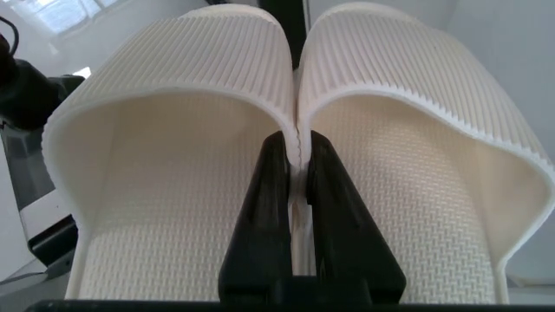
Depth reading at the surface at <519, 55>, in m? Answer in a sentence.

The distance between the camera and the surface at <519, 55> comes out to 0.399 meters.

